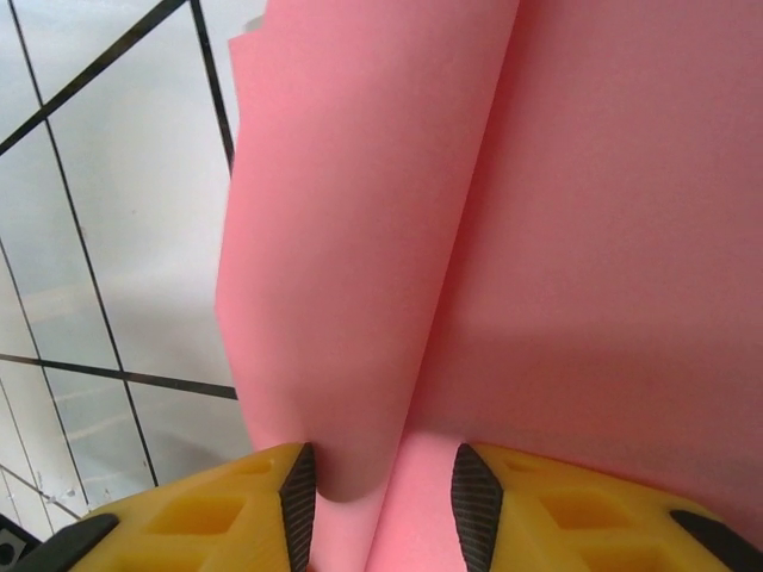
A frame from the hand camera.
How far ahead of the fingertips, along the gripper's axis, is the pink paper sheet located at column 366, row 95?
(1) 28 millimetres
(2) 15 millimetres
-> 2
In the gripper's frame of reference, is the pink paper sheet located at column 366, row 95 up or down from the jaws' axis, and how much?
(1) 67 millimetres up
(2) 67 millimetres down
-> 1
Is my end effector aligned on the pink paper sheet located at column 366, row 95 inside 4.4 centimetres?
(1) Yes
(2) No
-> 2
